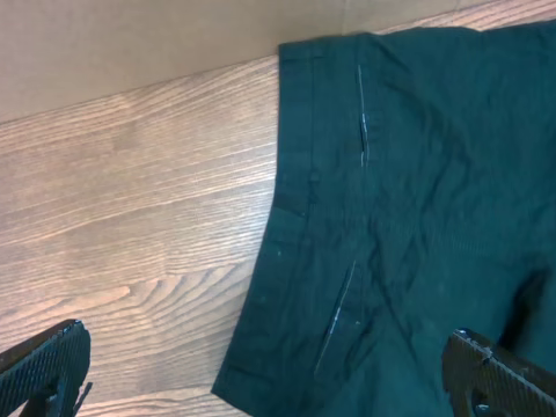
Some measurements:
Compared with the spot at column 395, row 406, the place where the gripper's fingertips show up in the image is higher.
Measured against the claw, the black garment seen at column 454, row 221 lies right.
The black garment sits 412 mm from the camera.
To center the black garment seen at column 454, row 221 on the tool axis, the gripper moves 204 mm right and 121 mm down.
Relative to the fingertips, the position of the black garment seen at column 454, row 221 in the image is higher.
